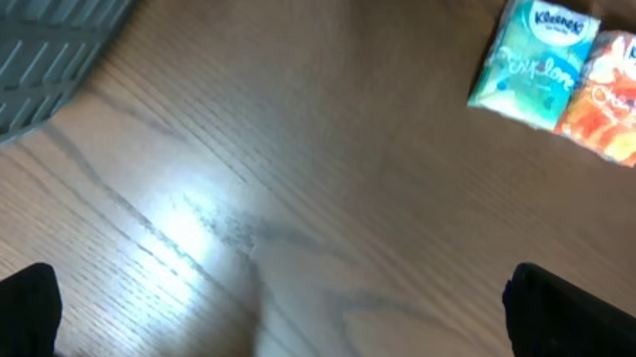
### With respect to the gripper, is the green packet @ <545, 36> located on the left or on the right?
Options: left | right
right

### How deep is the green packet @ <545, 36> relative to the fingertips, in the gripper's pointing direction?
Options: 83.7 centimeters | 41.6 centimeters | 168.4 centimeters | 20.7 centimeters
20.7 centimeters

